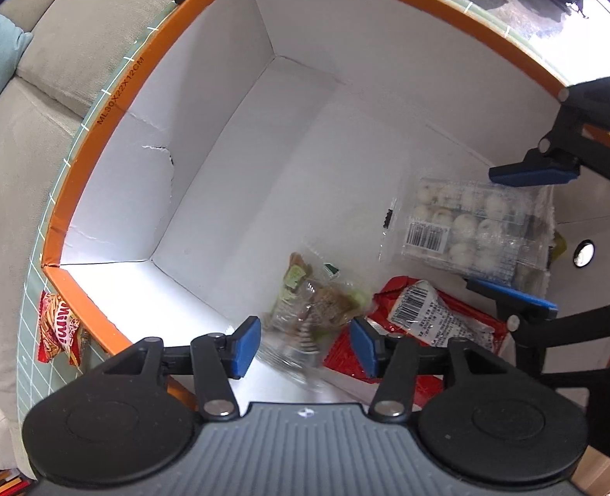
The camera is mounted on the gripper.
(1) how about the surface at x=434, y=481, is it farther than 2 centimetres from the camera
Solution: yes
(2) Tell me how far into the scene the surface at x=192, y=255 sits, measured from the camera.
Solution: approx. 20.2 centimetres
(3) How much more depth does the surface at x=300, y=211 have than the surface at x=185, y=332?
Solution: approx. 4.3 centimetres
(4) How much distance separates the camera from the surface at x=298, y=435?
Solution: approx. 5.1 centimetres
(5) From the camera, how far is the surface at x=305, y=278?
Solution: approx. 18.1 centimetres
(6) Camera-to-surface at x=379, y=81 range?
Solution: approx. 18.4 centimetres
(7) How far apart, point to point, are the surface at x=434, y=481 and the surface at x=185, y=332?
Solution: approx. 14.7 centimetres
